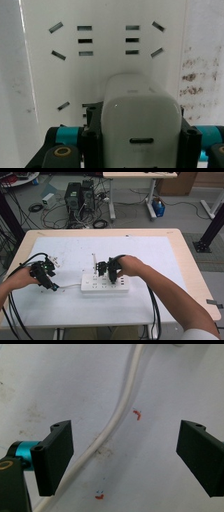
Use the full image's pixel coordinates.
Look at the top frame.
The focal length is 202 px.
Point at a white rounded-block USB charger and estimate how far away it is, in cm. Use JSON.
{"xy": [140, 158], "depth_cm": 7.8}
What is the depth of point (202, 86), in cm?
15.5
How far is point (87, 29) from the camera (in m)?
0.103
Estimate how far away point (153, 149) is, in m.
0.077
